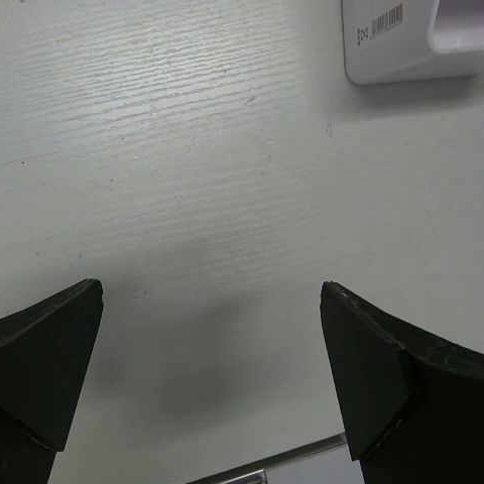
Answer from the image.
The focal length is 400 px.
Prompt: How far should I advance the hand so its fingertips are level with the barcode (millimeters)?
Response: ~107 mm

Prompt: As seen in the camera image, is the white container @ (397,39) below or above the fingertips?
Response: above

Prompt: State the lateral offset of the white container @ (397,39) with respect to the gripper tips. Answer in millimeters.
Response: 81 mm to the right

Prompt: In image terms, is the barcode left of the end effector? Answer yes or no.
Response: no

